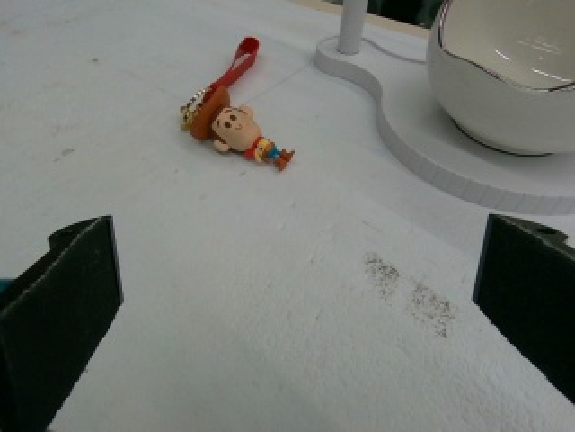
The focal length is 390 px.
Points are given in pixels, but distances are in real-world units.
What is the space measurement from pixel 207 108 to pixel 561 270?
0.726 feet

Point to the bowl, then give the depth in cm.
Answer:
(539, 72), 27.4 cm

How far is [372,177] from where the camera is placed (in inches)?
10.14

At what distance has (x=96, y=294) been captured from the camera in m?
0.078

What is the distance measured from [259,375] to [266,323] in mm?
25

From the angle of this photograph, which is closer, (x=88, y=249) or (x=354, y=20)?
(x=88, y=249)

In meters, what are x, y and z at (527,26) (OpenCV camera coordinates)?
(0.161, -0.128, 0.276)

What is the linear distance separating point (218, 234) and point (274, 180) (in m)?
0.056

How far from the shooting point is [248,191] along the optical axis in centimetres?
24.3

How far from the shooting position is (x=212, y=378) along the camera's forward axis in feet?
0.534

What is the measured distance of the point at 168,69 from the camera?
348 millimetres

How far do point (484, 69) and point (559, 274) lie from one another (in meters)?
0.179

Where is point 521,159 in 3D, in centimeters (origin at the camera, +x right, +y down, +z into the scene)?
(14.7, -3.6, 25.9)

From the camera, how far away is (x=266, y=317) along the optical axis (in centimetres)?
18.4

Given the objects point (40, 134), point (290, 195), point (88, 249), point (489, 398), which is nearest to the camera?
point (88, 249)

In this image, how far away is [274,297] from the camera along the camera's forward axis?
192 millimetres

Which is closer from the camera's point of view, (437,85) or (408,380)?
(408,380)

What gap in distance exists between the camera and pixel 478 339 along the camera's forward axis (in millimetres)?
183
